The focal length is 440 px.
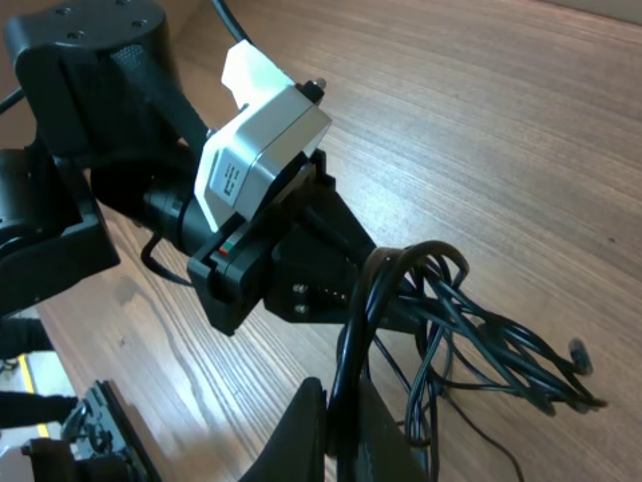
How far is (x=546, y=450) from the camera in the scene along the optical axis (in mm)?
358

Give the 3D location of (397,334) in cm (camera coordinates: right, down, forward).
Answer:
(8.1, 9.7, 45.1)

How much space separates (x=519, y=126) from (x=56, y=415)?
1.635 m

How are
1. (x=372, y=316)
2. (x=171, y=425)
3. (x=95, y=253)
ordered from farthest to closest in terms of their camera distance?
(x=171, y=425) > (x=95, y=253) > (x=372, y=316)

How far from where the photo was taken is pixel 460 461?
0.387 m

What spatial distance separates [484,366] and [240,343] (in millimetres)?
293

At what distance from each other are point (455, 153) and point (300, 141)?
0.359m

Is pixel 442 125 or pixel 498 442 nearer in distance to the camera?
pixel 498 442

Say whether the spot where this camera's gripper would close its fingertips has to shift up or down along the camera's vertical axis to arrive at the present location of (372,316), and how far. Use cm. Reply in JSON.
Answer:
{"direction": "up", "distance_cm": 1.8}

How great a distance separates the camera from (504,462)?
1.213 ft

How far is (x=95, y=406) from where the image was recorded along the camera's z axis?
60.3cm

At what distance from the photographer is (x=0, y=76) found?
0.700m

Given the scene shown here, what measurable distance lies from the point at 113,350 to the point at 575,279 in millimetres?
616

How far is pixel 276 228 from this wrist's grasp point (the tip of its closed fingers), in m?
0.120

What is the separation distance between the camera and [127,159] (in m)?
0.230

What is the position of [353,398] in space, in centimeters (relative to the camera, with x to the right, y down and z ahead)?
(0.7, 3.1, 8.5)

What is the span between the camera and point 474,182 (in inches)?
18.13

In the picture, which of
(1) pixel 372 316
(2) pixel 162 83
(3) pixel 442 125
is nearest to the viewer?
(1) pixel 372 316

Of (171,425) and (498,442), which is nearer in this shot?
(498,442)

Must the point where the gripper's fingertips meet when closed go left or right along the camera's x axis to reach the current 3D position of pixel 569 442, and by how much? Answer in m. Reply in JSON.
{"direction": "right", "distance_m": 0.204}

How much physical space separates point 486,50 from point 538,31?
5.8 centimetres

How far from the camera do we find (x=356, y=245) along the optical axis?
0.212 meters

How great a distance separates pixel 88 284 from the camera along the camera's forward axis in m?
0.729

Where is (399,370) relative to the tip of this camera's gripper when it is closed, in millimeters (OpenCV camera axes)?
(76, 96, 342)

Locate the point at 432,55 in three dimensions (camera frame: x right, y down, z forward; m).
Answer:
(0.141, -0.233, 0.538)

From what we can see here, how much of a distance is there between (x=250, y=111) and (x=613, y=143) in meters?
0.396
